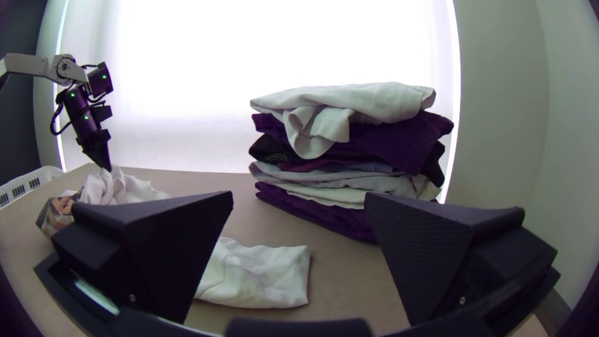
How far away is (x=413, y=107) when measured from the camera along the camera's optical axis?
227 mm

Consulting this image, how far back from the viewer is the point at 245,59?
59.1 centimetres

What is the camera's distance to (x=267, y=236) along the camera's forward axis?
30.7cm

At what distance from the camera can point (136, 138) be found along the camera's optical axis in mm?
633

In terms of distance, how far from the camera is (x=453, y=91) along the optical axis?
0.62m

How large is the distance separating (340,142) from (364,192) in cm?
7.5

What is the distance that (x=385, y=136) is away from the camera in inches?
9.76

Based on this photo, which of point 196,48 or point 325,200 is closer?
point 325,200

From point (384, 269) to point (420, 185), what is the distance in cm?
12.0

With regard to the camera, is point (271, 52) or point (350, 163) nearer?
point (350, 163)

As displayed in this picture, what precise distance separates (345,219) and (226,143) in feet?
1.54

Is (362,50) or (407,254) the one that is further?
(362,50)

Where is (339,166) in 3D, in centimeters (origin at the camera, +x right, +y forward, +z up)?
(5.7, 31.1, -3.4)

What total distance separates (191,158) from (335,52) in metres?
0.57

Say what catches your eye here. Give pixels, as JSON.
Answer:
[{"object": "cloth", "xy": [112, 184]}]

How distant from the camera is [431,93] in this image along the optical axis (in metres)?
0.28

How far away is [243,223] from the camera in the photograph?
1.103 feet

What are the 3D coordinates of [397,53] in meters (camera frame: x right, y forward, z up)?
(0.310, 0.593, 0.285)
